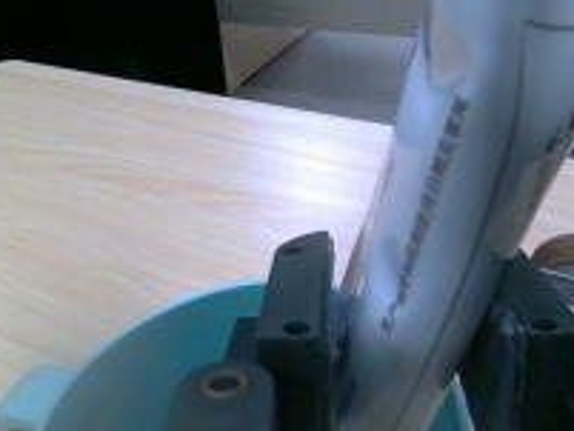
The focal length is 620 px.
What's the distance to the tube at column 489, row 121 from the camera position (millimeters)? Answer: 64 mm
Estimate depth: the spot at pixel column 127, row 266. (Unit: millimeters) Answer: 332 mm
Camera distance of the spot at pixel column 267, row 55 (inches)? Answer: 80.9 in
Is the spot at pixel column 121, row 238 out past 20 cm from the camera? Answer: yes
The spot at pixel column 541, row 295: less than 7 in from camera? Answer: yes
